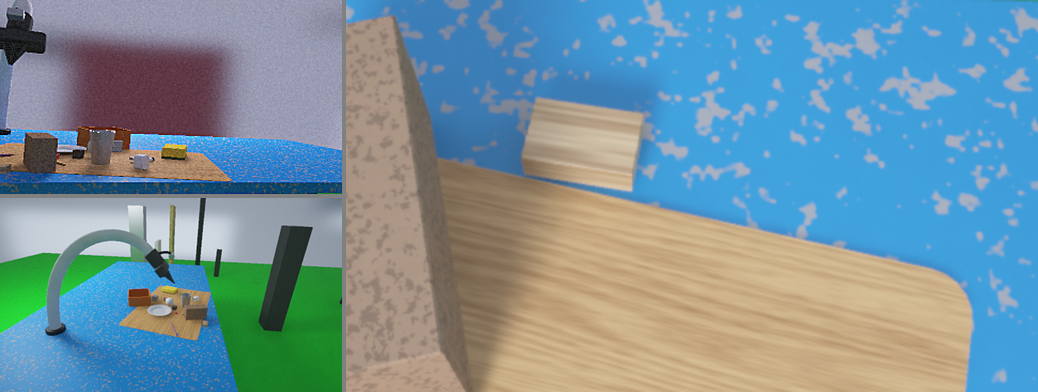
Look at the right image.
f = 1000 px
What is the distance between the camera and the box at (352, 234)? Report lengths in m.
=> 0.311 m
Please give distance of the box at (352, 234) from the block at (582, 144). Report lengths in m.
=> 0.111 m
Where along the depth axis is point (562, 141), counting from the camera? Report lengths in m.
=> 0.397 m
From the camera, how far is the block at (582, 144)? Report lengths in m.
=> 0.397 m
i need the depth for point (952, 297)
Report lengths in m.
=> 0.394 m
